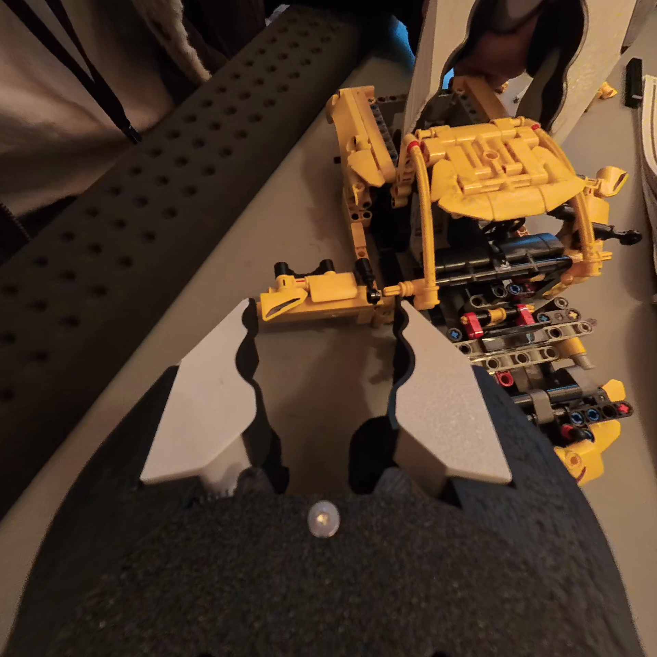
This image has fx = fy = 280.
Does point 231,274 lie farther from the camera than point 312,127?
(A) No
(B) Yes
A
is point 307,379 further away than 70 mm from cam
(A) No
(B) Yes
B
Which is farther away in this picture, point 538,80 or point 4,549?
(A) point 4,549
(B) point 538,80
B
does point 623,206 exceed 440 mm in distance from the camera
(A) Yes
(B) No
B
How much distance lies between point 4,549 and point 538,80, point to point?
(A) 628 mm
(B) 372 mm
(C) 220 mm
B
